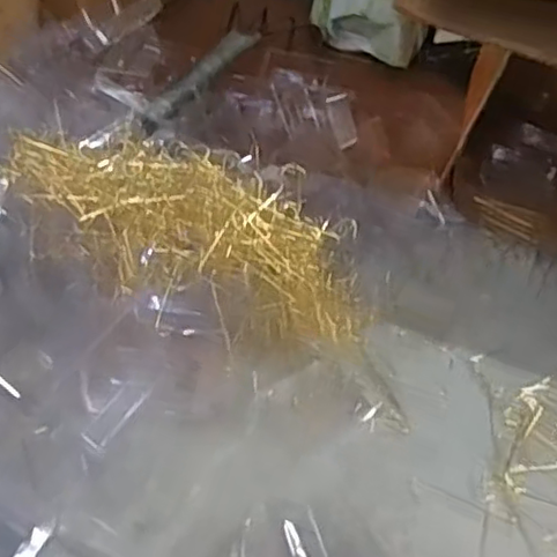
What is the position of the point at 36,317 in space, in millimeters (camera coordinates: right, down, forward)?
(-157, 24, 467)

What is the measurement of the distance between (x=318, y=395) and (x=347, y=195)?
219mm

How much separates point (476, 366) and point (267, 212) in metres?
0.190

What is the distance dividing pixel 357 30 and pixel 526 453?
1.705 feet

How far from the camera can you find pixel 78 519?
1.413ft

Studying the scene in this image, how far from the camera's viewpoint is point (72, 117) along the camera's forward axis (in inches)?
24.42

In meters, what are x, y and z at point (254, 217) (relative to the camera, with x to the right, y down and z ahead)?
(-0.017, -0.042, 0.486)

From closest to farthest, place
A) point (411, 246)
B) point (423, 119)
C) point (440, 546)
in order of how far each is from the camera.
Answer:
point (440, 546) → point (411, 246) → point (423, 119)

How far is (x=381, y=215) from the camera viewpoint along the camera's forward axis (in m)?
0.651

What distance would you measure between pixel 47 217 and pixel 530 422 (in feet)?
1.147

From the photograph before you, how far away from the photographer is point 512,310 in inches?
23.55

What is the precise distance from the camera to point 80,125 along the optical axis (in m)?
0.619

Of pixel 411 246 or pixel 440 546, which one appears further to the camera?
pixel 411 246

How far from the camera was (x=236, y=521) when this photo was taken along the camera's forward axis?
451 millimetres

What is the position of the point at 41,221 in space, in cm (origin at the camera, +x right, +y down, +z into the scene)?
(-15.8, -3.9, 47.2)

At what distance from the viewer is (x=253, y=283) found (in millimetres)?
490

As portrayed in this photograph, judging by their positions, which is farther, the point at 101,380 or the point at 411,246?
the point at 411,246

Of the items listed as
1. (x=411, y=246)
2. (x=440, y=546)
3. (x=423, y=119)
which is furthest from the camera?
(x=423, y=119)

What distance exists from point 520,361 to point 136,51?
1.351 ft

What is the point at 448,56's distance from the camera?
0.865m

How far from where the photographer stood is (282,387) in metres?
0.510

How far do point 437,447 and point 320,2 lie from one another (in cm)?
54.9
